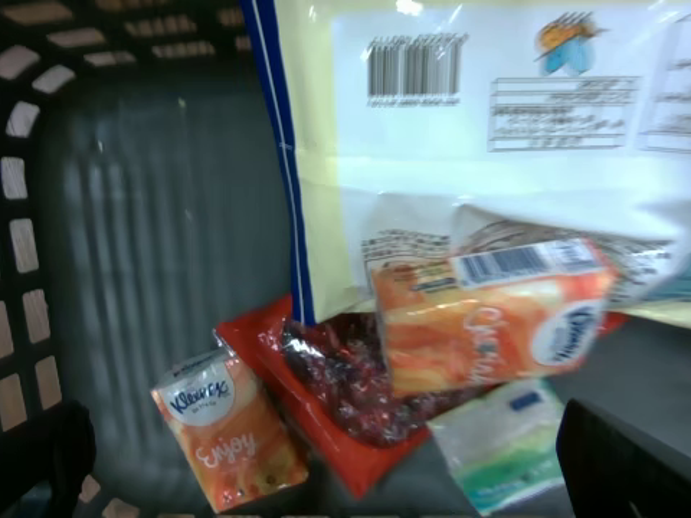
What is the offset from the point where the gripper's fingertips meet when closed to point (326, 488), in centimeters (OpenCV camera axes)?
(-0.6, 9.0, 15.5)

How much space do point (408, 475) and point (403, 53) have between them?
21.0cm

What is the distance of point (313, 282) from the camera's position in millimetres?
183

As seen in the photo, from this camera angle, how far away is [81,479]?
0.295ft

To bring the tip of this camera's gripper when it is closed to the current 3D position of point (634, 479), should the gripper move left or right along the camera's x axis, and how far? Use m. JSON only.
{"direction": "right", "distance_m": 0.050}

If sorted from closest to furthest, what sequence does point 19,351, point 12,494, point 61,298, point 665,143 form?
1. point 12,494
2. point 665,143
3. point 19,351
4. point 61,298

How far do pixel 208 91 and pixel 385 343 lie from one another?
0.492 feet

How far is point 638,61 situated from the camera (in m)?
0.131

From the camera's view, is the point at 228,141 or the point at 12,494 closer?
the point at 12,494

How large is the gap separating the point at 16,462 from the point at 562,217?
0.154 meters

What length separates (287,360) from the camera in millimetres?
212

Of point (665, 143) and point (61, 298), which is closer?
point (665, 143)

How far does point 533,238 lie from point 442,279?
3.3cm

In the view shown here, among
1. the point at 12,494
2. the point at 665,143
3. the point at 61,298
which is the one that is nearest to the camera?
the point at 12,494

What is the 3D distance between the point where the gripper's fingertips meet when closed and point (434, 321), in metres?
0.067

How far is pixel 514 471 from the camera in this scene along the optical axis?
0.643 feet

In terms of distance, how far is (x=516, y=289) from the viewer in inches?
5.95

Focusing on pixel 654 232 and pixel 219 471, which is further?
pixel 219 471

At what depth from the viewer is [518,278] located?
0.500 ft

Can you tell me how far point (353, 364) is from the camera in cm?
20.8

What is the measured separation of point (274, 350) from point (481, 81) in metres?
0.140

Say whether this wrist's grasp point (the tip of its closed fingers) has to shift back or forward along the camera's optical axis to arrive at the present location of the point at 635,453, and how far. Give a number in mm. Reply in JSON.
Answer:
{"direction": "back", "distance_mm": 22}

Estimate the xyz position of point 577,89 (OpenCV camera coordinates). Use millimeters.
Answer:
(66, -48, 135)

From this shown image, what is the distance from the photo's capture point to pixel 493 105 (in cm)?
13.9

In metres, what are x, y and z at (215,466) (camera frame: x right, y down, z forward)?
(-0.064, 0.102, 0.226)

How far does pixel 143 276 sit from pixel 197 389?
68 mm

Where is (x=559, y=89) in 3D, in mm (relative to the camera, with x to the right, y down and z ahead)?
(61, -48, 135)
